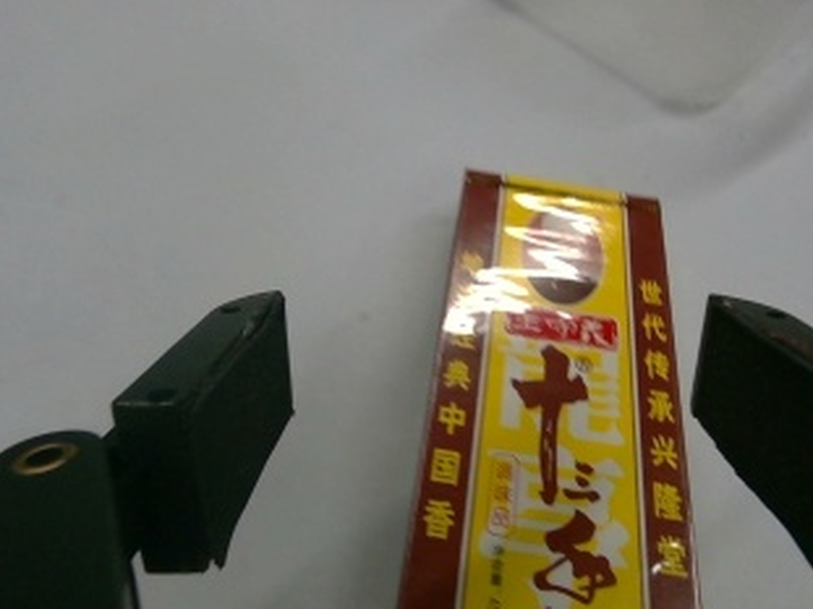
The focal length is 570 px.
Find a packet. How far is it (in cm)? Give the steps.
Location: (563, 414)
Edges: (435, 389), (675, 389)
Apparent size = 675 - 435 = 240 px
Real size ~ 5.7 cm
Distance = focal length * real size / apparent size = 570 * 5.7 / 240 = 13.5 cm
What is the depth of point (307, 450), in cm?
14.5
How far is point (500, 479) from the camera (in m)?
0.12
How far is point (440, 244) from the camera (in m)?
0.18
